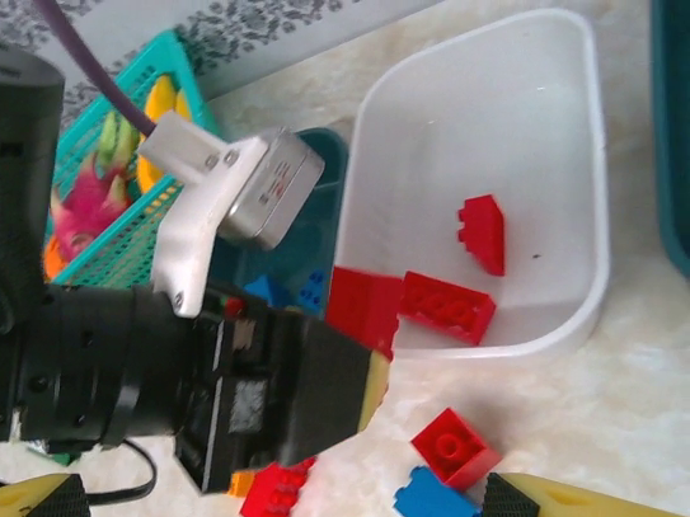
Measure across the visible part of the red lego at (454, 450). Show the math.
True span: about 3.4 cm
Opposite edges: (433, 472), (474, 431)
Span in pixels = sqrt((474 - 433)^2 + (472 - 431)^2) = 58 px
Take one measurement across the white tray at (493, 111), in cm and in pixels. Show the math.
True span: about 16.6 cm
Opposite edges: (345, 191), (605, 179)
Span in pixels = sqrt((605 - 345)^2 + (191 - 179)^2) = 260 px
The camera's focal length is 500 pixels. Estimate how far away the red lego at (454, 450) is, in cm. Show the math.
Distance from the camera = focal length * true span / span in pixels = 500 * 3.4 / 58 = 29.3 cm
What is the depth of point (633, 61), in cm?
34.7
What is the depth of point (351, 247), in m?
0.364
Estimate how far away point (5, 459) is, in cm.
64.6
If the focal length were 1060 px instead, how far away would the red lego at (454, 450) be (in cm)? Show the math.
Distance from the camera = focal length * true span / span in pixels = 1060 * 3.4 / 58 = 62.1 cm
